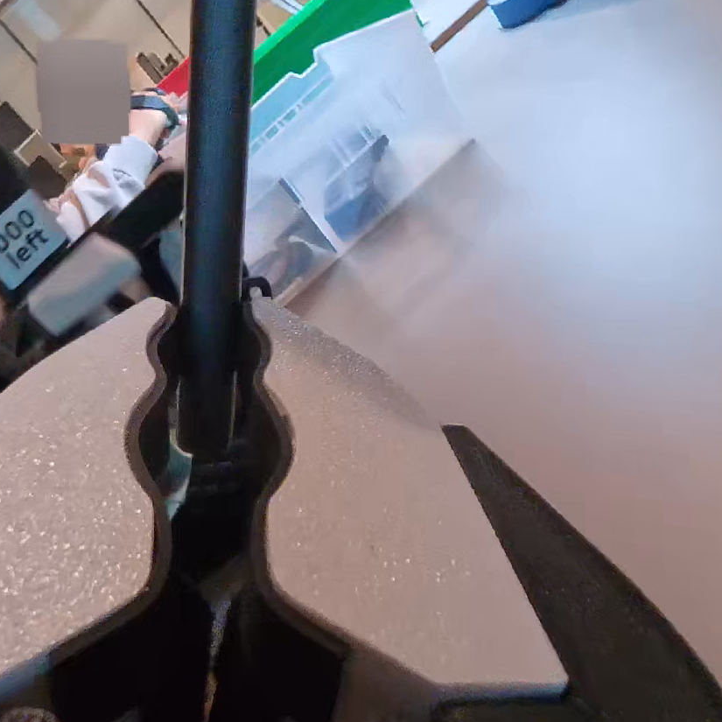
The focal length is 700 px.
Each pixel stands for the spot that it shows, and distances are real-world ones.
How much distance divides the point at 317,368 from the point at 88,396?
0.034 m

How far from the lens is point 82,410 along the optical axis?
0.298 ft

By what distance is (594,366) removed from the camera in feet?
0.959

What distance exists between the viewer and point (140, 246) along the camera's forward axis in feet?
0.837

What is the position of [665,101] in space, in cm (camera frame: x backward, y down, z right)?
(-41.4, -13.8, 15.3)

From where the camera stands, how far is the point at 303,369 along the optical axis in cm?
10.7

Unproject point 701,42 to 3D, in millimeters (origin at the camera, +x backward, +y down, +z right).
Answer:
(-441, -178, 181)

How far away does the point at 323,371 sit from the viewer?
0.351ft

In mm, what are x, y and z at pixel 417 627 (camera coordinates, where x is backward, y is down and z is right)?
(-72, 26, 4)

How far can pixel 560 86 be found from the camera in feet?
1.701

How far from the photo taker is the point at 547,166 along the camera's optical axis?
43.9 cm

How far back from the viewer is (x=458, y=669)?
0.227 ft

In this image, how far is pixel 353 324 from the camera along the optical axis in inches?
17.30

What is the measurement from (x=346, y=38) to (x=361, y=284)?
25.8 cm
